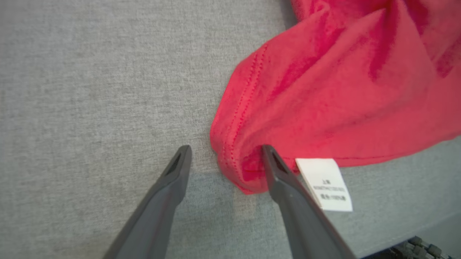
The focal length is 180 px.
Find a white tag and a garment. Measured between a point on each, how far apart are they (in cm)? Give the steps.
White tag: pixel (319, 169), depth ~ 10.5 cm
Garment: pixel (343, 92), depth ~ 11.2 cm
Gap across the image ~ 5.2 cm
Depth gap = 11.2 - 10.5 = 0.7 cm
Straight-line distance = sqrt(gap across the image**2 + depth gap**2) = sqrt(5.2**2 + 0.7**2) = 5.2 cm
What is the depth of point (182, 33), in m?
0.120
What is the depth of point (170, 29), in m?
0.119
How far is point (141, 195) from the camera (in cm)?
10.2
